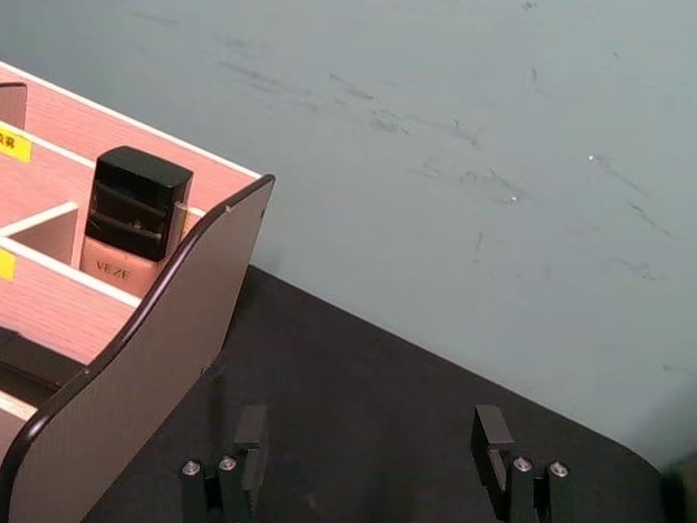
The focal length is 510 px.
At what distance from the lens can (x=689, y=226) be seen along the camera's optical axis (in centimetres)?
38.4

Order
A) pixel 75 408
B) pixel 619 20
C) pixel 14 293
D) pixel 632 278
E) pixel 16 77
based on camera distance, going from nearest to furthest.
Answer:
pixel 75 408 < pixel 14 293 < pixel 16 77 < pixel 619 20 < pixel 632 278

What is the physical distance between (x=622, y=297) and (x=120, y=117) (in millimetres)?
396

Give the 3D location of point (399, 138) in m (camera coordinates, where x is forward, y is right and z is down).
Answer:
(0.419, 0.041, -0.101)

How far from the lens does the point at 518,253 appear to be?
427 millimetres

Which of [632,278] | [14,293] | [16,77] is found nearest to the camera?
[14,293]

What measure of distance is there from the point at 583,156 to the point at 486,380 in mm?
202

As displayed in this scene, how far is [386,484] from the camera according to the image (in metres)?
0.31

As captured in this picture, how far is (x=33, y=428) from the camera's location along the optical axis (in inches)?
6.27

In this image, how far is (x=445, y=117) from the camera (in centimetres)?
40.3

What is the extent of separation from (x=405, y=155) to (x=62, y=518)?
33.3 cm

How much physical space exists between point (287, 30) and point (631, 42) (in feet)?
0.84

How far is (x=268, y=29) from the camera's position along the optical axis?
41.5 cm

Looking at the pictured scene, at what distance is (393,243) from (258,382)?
0.18 m

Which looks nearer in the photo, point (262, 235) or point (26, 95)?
point (26, 95)

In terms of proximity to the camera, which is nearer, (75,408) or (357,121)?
(75,408)

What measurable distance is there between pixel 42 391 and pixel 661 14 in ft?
1.39

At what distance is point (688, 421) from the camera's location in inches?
17.35

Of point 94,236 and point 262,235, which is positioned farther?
point 262,235

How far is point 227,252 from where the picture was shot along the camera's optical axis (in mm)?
273

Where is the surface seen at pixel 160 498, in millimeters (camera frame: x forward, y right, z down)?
(252, -94, 118)

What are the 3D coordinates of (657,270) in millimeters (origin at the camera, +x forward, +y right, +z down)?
(402, 245, 7)

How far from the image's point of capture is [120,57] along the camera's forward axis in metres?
0.46
